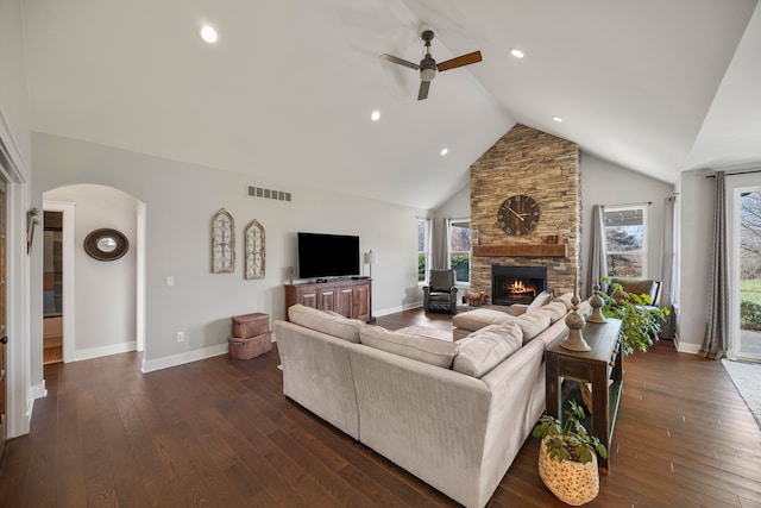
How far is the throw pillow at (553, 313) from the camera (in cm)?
296.1
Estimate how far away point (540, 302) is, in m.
3.934
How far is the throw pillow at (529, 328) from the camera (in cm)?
241.5
